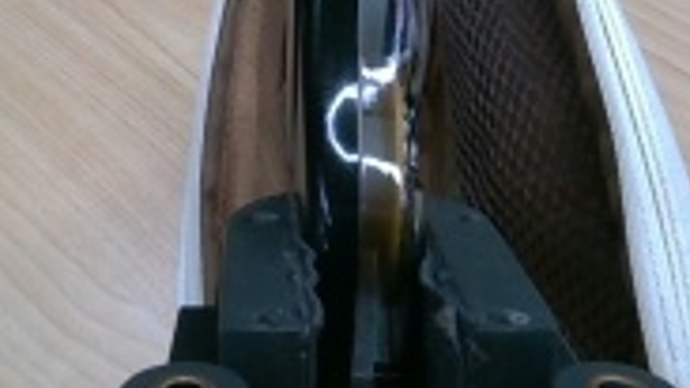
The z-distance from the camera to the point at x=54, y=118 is 307 millimeters.
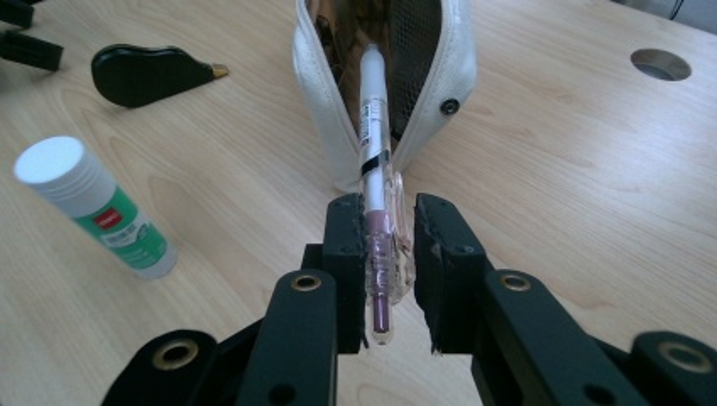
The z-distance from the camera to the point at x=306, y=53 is 182 millimeters.
